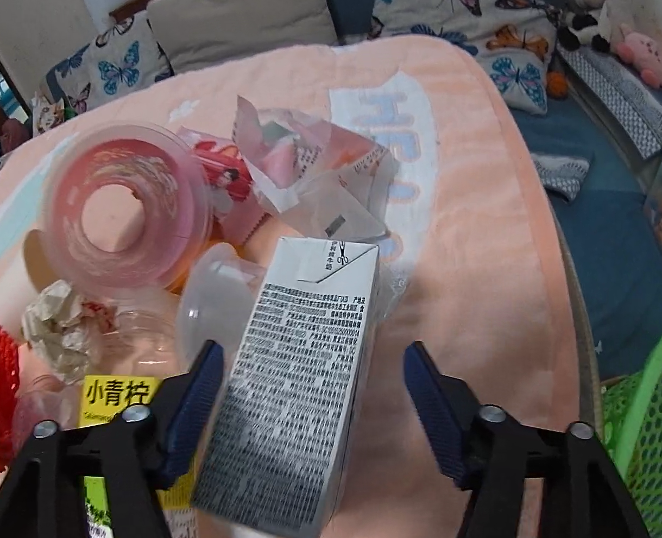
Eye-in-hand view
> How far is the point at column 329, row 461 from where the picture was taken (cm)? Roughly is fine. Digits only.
8
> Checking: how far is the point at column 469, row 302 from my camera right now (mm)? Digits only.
170
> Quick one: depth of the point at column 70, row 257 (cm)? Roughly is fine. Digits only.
13
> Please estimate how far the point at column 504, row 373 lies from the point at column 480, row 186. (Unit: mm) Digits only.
129
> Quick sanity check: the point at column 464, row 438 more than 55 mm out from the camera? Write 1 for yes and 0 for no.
1
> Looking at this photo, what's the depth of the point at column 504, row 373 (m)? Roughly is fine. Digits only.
0.15
